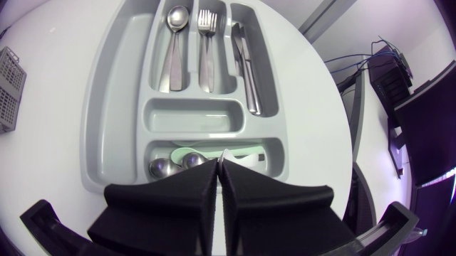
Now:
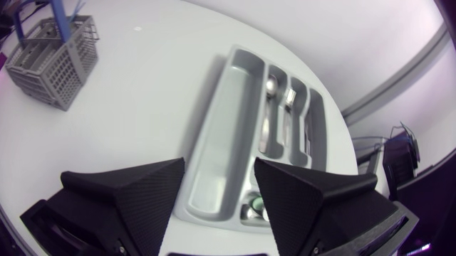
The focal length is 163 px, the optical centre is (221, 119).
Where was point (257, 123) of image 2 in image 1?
[145, 60]
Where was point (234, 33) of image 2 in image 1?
out of view
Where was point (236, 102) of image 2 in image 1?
[139, 48]
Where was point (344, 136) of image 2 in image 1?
[307, 52]
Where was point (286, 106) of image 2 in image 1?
[204, 31]
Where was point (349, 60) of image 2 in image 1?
out of view
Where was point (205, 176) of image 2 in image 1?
[111, 138]
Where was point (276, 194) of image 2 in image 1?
on the gripper
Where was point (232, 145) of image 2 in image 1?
[135, 94]
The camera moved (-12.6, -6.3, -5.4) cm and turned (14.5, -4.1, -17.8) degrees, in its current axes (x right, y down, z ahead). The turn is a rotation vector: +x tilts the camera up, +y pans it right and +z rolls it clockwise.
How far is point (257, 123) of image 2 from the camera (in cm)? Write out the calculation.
In image 1: (145, 60)
Lens distortion: too large to triangulate
Estimated depth ≈ 26.8 cm
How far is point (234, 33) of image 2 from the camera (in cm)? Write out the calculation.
In image 1: out of view, so can't triangulate
Estimated depth ≈ 46.8 cm
